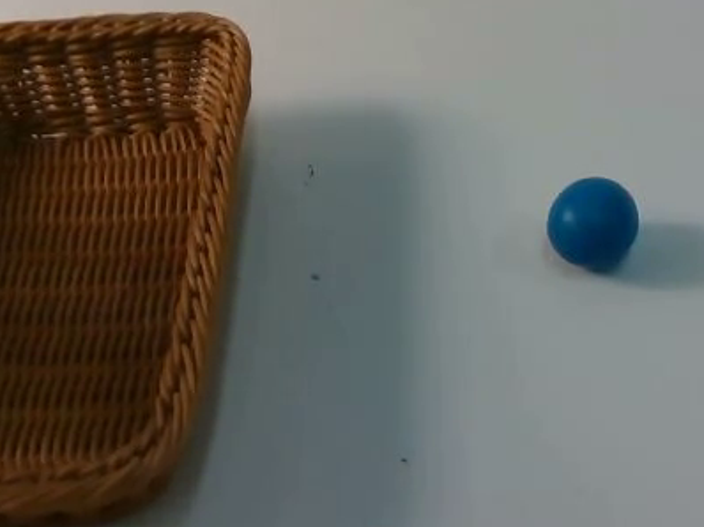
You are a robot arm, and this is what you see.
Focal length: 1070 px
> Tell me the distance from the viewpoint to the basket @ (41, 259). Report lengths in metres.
0.531 m
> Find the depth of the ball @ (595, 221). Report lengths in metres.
0.484 m
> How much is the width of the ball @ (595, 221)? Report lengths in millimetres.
41 mm
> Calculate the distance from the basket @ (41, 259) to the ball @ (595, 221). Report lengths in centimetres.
26.9 cm
